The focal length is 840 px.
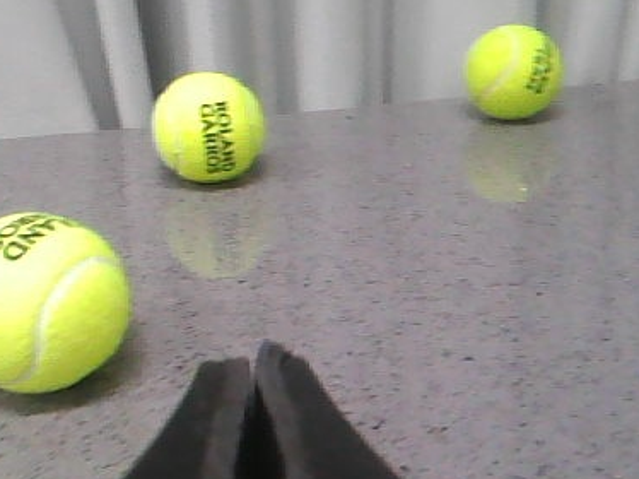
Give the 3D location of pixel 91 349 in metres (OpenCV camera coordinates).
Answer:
(-0.082, 0.040, 0.298)

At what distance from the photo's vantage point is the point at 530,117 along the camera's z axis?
61.8cm

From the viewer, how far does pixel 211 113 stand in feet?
1.571

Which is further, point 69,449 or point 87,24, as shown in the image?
point 87,24

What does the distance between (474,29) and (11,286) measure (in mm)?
479

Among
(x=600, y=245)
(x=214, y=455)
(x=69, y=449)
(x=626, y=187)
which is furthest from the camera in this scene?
(x=626, y=187)

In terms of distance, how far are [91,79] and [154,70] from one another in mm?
50

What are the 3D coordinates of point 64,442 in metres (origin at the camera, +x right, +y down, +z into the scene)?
(-0.089, 0.071, 0.288)

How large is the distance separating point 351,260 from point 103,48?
12.09 inches

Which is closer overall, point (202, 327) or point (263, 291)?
point (202, 327)

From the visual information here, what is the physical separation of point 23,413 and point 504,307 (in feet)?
0.662

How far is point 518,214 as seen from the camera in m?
0.459

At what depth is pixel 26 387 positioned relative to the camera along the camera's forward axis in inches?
11.66

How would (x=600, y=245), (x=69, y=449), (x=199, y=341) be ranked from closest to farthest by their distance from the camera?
1. (x=69, y=449)
2. (x=199, y=341)
3. (x=600, y=245)

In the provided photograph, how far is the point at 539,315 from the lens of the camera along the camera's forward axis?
36.1cm

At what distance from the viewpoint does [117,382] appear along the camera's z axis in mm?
320

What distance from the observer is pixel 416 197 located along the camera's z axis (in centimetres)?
48.4

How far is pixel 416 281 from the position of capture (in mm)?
391

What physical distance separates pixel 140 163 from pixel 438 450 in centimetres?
33.8

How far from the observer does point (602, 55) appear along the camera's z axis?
0.692 meters

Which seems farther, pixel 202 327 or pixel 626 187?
pixel 626 187

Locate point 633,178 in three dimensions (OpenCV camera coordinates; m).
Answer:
(0.179, -0.035, 0.501)

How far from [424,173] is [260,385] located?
1.378ft
